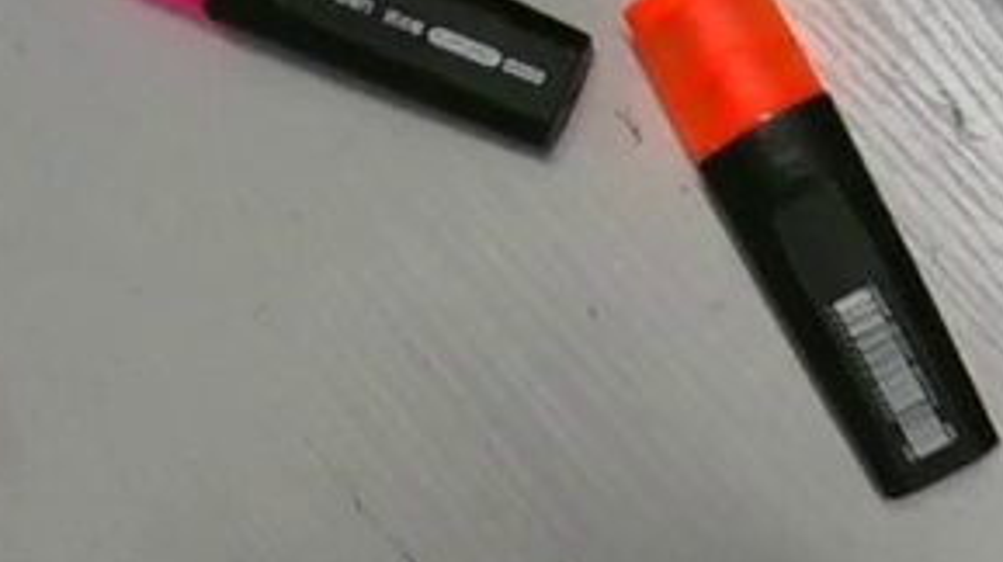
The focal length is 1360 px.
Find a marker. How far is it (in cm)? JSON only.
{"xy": [747, 98], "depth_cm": 24.6}
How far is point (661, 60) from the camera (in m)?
0.25
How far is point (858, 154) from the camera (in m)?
0.25
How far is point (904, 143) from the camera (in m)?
0.26
